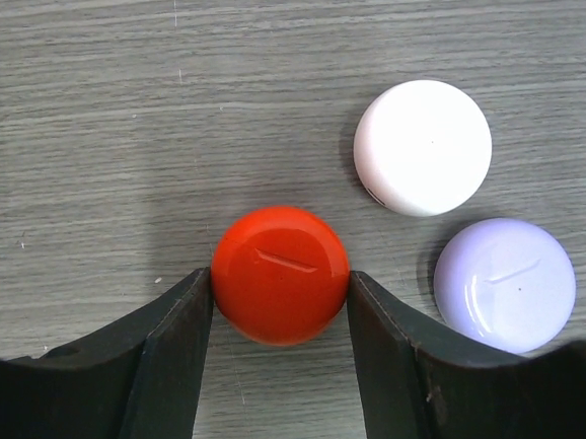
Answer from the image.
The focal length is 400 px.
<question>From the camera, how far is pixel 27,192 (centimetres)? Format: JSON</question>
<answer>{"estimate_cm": 15.0}</answer>
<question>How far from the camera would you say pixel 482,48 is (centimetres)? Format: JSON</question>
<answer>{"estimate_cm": 16.3}</answer>
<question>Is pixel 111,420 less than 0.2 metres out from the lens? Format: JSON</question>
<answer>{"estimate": true}</answer>
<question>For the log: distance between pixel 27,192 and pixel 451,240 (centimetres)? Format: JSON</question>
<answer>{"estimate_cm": 16.2}</answer>
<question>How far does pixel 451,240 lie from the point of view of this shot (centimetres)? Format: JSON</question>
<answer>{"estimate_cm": 15.0}</answer>
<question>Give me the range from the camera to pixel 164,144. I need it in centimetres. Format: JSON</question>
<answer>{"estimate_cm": 15.4}</answer>
